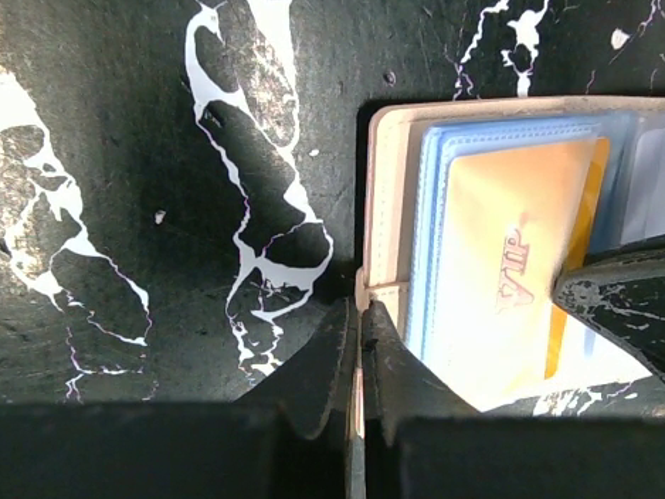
[request] How far does the spot at pixel <213, 237> lie from the point of view of this shot in inches? A rough figure will do.
[reply] About 5 inches from the camera.
[request] distance from camera to the spot at pixel <65, 55> in inches? A rough figure will do.
[reply] It's 4 inches away.
[request] From the viewpoint of this shot, is the spot at pixel <393, 19> under 8 inches away? Return a boolean.
[reply] true
[request] Are the camera and the spot at pixel <189, 291> separated by more than 8 inches? Return a boolean.
[reply] false
